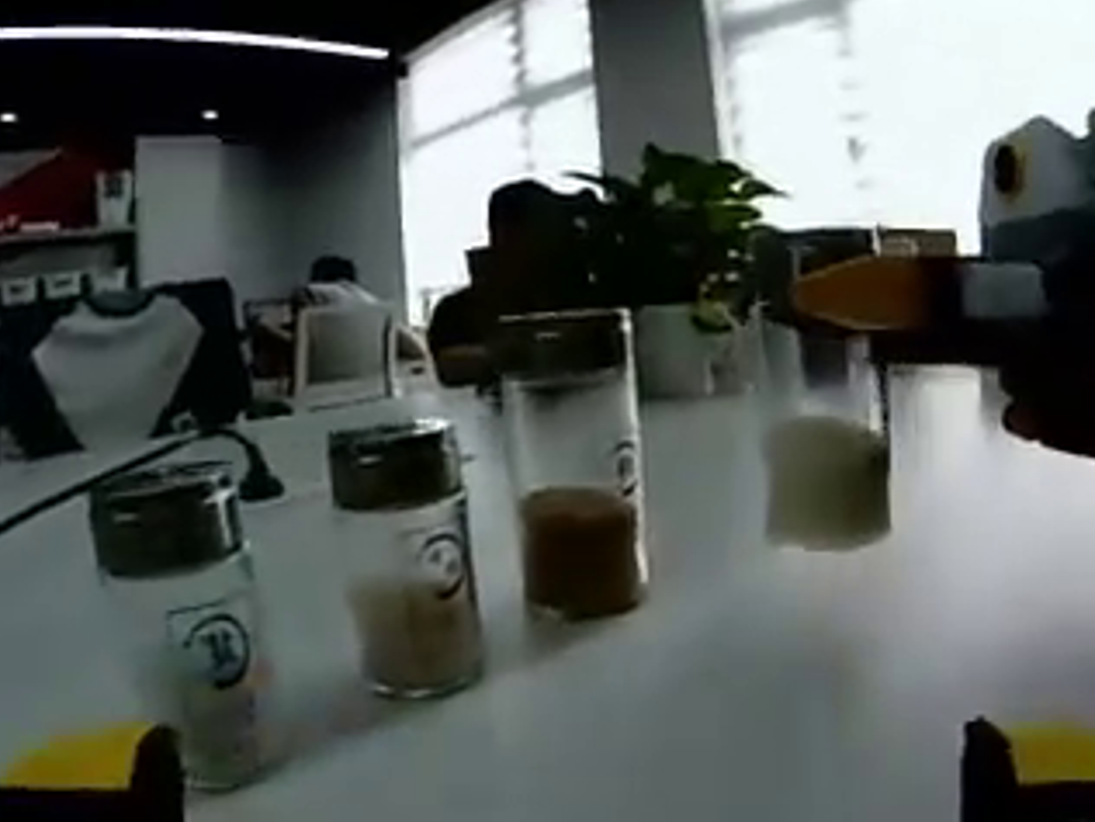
### If a vertical line is drawn on the image halfway between the potted plant and the small jar seen at 396,469, is the small jar seen at 396,469 to its right or left? Format: JSON
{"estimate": "left"}

### In a horizontally flipped copy of this photo, is the small jar seen at 396,469 to the left or right of the potted plant? Format: JSON
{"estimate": "right"}

### If a text caption were centered exactly between the tall jar seen at 819,390 and the seasoning bottle seen at 566,362, on which side of the caption would the tall jar seen at 819,390 be: right or left? Format: JSON
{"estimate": "right"}

### If the arm reached for the image centre instead of the tall jar seen at 819,390, which way would it need to shift to reach the tall jar seen at 819,390, left or right? Format: JSON
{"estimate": "right"}

### For which would a laser rangefinder at the camera measure a longer light flight time: the potted plant or the seasoning bottle seen at 566,362? Format: JSON
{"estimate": "the potted plant"}

